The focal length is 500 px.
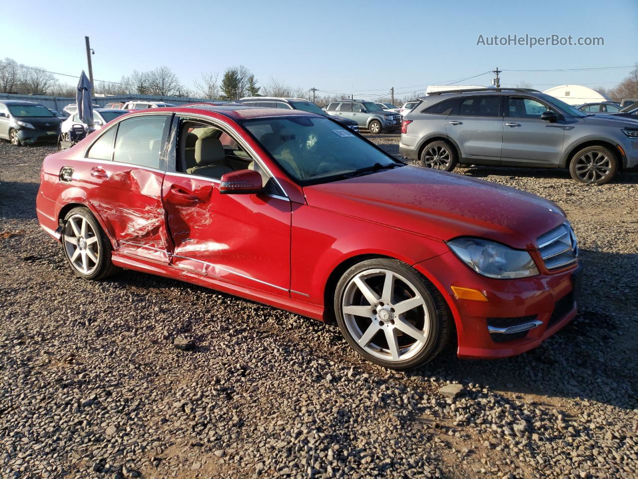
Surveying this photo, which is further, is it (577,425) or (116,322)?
(116,322)

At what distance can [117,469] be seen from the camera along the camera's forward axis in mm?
2375

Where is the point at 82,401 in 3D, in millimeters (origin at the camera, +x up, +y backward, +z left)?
(-947, -2904, 1381)

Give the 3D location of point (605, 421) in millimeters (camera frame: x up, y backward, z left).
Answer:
(-980, -2670, -1543)

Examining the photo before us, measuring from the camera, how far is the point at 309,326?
3.86 m

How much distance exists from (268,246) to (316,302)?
1.72 ft

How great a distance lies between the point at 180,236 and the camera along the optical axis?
13.2ft

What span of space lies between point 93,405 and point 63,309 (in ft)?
5.39

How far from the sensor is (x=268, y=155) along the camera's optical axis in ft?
12.0

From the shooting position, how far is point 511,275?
9.44ft

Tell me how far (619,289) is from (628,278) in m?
0.33

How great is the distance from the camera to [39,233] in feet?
21.7

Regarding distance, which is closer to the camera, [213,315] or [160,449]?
[160,449]

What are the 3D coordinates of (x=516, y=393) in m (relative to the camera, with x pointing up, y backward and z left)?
(-0.92, -2.96, -1.18)

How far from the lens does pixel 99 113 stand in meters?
17.6

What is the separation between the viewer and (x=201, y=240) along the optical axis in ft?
12.8

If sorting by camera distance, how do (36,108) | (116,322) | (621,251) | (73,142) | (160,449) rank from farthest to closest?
1. (36,108)
2. (73,142)
3. (621,251)
4. (116,322)
5. (160,449)

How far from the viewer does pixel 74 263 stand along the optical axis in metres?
4.91

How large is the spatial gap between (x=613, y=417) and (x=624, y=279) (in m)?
2.32

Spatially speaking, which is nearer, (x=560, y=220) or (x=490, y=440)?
(x=490, y=440)

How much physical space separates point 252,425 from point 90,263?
9.58 ft

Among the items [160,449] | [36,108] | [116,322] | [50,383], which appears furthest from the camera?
[36,108]

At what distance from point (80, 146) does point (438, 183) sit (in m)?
3.45
